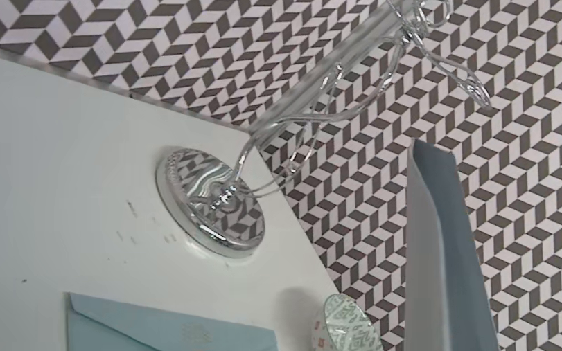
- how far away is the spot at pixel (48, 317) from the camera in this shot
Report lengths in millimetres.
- 403 mm
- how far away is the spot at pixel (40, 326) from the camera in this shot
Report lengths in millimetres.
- 396 mm
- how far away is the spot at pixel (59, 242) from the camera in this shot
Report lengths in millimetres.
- 457 mm
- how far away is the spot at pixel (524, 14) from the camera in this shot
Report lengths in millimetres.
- 681 mm
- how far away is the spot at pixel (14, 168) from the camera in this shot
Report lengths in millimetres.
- 476 mm
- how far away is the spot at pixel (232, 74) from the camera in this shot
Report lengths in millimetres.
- 738 mm
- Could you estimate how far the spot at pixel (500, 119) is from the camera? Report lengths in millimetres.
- 688 mm
